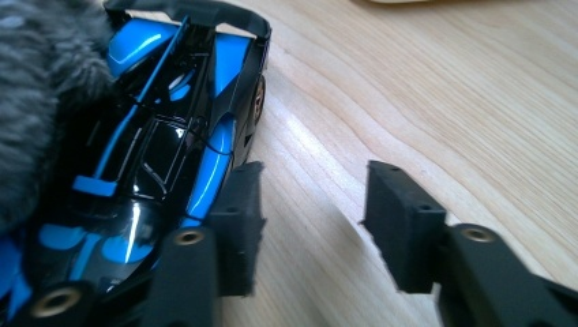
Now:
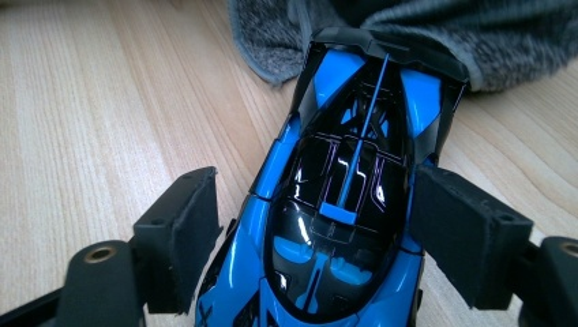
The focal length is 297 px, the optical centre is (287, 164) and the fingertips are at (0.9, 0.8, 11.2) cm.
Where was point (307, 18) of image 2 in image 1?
out of view
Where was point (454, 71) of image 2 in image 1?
[257, 28]
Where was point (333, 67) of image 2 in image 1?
[134, 35]
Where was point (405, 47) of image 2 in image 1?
[213, 8]
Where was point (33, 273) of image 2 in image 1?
out of view
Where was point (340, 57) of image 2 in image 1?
[146, 25]
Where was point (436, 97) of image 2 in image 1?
[241, 57]
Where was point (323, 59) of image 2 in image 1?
[123, 27]
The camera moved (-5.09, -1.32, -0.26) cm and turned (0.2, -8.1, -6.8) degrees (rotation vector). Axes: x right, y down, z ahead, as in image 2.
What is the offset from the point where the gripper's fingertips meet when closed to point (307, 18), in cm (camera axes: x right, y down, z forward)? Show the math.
In image 1: out of view, so can't triangulate
Estimated depth ≈ 15.6 cm
Right of the camera = (x - centre x) * depth / focal length = (307 - 287) * 15.6 / 297 = 1.1 cm
Down from the camera = (y - centre y) * depth / focal length = (18 - 164) * 15.6 / 297 = -7.7 cm
From the fingertips = (right, down, depth) - fingertips = (1.1, -7.7, 15.6) - (0.9, 0.8, 11.2) = (0.2, -8.5, 4.4) cm
If I closed now, would that point be between the fingertips? no
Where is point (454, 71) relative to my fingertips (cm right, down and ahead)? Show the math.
In image 1: (257, 28)
Lens distortion: small
With the camera's turn undone = (257, 28) rotated by (-0.2, 8.1, 6.8) degrees = (315, 29)
Shift in x = 315 - 454 = -139 px
Pixels from centre = 315 - 287 = 28 px
Depth = (focal length * move right - pixels from centre * move ahead) / shift = (297 * (-5.09) - 28 * (-0.26)) / (-139) = (-1511.73 - (-7.28)) / (-139) = -1504.45 / (-139) = 10.8 cm
Right of the camera = (x - centre x) * depth / focal length = (454 - 287) * 10.8 / 297 = 6.1 cm
Down from the camera = (y - centre y) * depth / focal length = (71 - 164) * 10.8 / 297 = -3.4 cm
From the fingertips = (right, down, depth) - fingertips = (6.1, -3.4, 10.8) - (0.9, 0.8, 11.2) = (5.2, -4.2, -0.4) cm
If I closed now, would that point be between the fingertips? no
